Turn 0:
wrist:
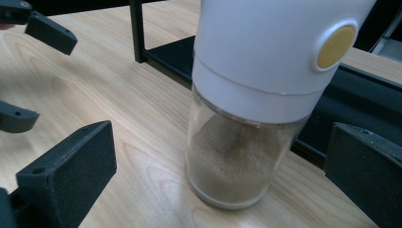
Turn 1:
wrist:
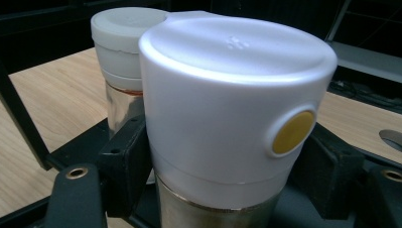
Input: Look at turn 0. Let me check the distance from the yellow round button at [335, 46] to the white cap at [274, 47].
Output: 2.0 centimeters
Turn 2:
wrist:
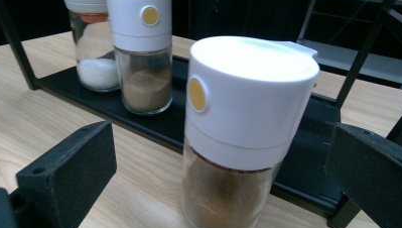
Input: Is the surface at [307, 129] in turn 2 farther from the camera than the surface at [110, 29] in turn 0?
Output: no
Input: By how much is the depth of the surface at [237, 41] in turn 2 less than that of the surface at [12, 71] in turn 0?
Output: 11.5 centimeters
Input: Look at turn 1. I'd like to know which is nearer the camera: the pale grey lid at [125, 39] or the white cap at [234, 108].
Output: the white cap
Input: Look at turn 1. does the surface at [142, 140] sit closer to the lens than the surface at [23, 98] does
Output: yes
